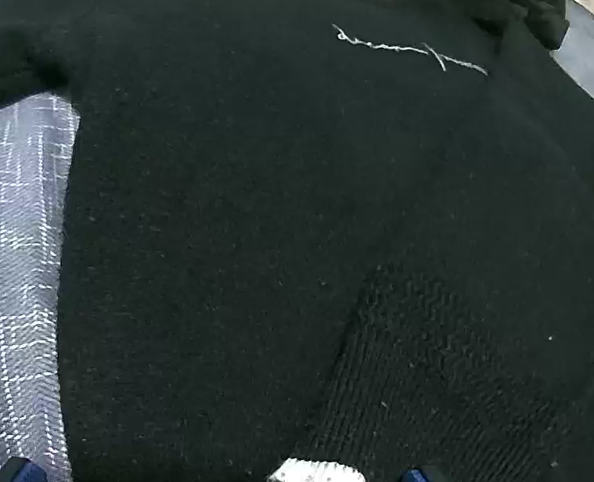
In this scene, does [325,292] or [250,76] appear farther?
[250,76]

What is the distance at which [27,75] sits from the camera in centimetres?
15.3

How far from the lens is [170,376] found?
0.360ft

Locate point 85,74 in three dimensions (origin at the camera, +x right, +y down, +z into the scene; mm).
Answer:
(-74, -64, 158)

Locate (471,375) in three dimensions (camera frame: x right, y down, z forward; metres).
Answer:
(0.055, 0.039, 0.139)

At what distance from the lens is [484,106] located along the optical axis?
0.273 m

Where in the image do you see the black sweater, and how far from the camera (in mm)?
[260, 202], 155 mm

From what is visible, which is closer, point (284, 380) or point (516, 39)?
point (284, 380)

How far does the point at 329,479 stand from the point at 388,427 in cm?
2.4

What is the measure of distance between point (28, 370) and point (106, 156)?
71mm

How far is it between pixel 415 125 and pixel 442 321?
117mm

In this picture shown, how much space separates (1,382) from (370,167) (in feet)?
0.496

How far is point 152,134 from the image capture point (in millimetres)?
154

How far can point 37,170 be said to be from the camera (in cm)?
14.0

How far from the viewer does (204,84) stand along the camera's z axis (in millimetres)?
184

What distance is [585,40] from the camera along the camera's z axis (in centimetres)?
78.9

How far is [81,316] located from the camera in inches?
4.42

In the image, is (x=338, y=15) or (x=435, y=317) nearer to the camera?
(x=435, y=317)
